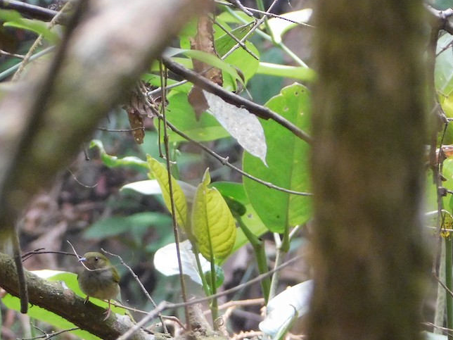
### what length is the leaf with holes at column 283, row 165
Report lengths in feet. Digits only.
0.9

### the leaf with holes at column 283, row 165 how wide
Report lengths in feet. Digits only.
0.4

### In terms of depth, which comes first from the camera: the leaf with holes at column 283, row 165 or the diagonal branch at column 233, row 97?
diagonal branch

